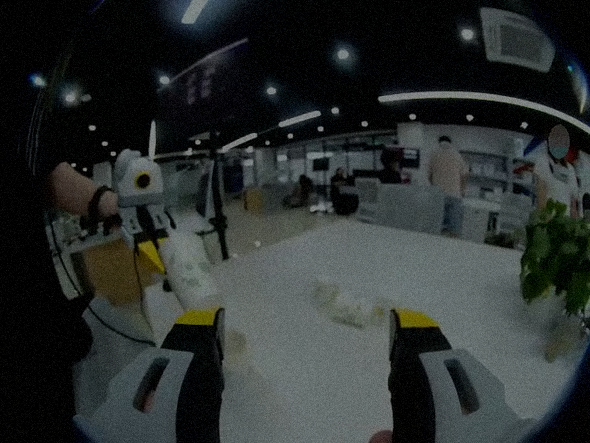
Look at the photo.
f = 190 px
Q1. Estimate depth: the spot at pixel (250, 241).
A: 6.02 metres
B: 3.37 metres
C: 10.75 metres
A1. B

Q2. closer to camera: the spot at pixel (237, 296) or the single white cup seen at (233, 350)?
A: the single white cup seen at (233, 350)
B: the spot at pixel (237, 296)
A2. A

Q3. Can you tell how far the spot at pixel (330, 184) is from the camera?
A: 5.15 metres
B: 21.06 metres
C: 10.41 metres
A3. A

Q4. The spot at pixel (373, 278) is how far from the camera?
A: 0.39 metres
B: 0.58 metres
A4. B

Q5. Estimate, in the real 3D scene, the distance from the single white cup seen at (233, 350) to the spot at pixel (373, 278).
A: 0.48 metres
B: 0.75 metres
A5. A

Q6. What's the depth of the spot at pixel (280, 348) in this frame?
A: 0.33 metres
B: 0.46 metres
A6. A

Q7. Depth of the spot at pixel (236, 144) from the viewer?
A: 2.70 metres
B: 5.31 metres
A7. B

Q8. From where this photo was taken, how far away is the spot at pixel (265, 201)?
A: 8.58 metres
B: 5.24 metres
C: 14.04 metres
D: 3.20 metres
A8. B

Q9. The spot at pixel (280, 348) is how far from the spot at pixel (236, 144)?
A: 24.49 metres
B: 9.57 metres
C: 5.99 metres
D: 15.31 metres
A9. C

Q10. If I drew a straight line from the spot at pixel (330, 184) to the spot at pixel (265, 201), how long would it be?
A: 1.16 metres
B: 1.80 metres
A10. B

